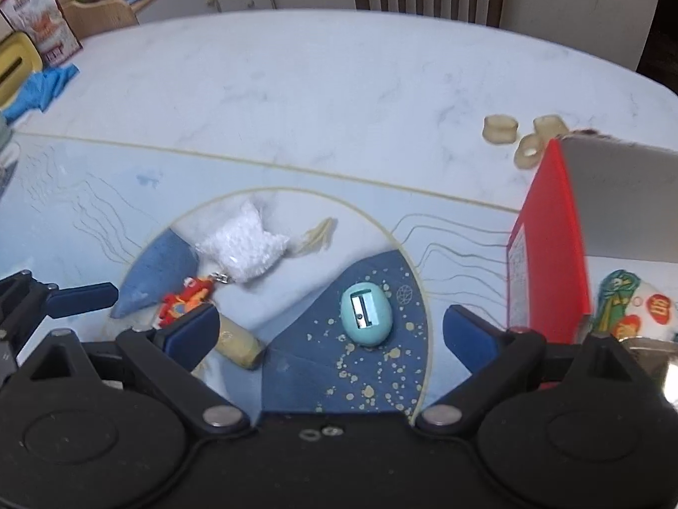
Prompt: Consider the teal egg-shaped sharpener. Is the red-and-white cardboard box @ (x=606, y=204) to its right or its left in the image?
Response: right

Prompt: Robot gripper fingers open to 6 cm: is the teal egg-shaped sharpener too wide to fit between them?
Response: nope

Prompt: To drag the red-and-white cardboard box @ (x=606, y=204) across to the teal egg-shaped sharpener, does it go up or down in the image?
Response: down

